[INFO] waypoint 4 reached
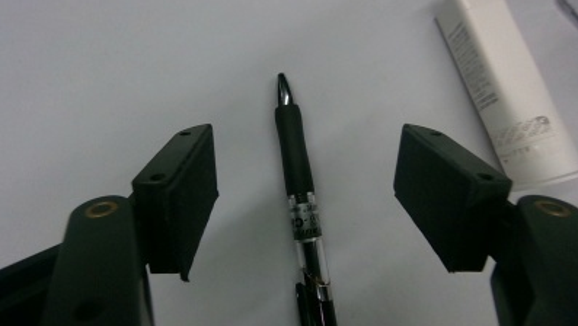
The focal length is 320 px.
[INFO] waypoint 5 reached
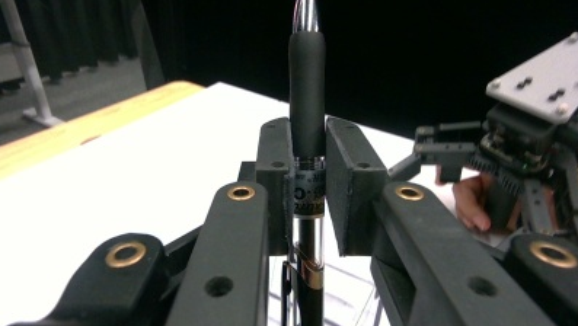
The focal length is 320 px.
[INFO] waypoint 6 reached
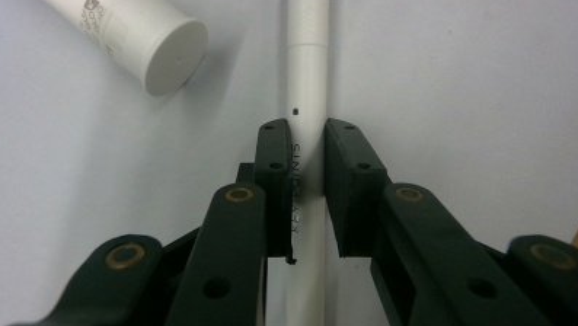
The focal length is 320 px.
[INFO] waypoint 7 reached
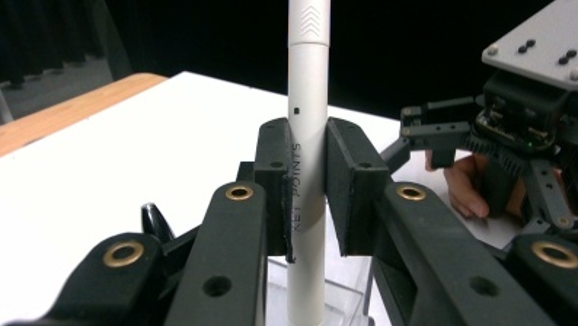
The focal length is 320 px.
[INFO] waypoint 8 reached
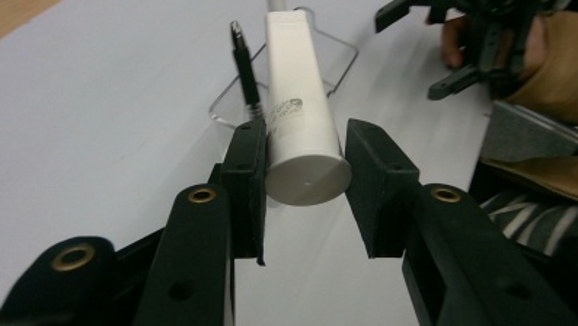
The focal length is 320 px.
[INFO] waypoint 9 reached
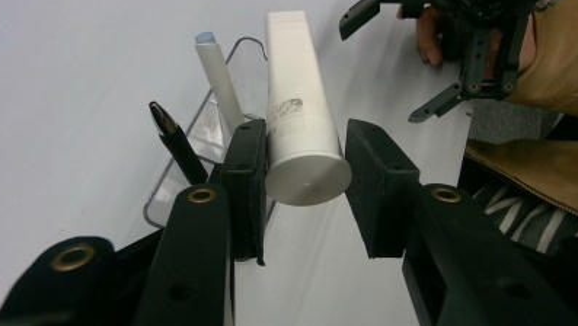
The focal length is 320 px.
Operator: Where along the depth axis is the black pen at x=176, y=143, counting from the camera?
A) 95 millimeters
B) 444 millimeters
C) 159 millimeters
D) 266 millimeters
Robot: C)
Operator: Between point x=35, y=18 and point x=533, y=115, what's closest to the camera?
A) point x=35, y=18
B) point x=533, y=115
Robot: A)
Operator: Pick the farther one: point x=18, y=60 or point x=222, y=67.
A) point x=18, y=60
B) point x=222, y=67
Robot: A)
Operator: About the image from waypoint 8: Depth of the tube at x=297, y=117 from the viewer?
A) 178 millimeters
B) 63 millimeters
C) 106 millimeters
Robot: C)
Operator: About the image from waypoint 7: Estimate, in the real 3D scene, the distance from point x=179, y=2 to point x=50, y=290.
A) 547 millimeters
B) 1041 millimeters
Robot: B)
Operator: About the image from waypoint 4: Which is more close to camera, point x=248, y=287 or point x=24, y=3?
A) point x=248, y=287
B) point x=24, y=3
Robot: A)
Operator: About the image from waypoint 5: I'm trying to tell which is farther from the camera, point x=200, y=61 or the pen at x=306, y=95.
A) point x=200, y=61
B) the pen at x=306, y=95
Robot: A)
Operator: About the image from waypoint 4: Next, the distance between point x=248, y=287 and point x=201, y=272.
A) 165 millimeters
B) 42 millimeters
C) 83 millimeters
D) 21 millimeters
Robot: D)
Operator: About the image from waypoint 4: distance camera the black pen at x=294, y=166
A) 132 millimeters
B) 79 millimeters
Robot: A)
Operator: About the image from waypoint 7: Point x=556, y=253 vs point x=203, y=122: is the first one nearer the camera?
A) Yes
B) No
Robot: A)
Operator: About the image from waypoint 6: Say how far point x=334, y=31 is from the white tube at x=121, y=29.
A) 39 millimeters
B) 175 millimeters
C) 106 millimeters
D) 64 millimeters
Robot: D)
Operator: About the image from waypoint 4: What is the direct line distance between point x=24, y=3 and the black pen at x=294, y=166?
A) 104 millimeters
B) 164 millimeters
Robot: B)
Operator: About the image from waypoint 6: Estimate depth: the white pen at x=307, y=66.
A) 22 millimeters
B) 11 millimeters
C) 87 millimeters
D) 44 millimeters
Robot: C)
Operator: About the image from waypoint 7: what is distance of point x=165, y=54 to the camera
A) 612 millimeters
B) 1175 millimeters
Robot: B)
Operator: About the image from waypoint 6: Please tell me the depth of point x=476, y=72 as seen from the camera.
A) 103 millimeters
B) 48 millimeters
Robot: A)
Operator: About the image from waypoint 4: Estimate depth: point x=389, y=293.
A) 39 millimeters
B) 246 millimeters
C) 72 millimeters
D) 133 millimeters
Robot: D)
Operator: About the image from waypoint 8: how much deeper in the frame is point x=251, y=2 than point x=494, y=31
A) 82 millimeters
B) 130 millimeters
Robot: B)
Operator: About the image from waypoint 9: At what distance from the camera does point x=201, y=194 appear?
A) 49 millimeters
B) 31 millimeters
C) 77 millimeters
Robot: C)
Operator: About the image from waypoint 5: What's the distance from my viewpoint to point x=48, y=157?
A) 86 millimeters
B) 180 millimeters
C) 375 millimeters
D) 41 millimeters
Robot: C)
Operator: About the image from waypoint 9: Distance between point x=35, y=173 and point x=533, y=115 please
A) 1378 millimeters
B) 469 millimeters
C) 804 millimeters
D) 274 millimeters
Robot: A)
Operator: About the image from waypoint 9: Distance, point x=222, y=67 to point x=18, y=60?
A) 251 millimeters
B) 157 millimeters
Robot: A)
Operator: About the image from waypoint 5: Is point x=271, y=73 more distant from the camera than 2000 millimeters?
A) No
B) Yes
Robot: A)
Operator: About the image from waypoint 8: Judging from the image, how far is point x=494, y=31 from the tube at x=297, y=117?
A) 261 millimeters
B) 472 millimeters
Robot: A)
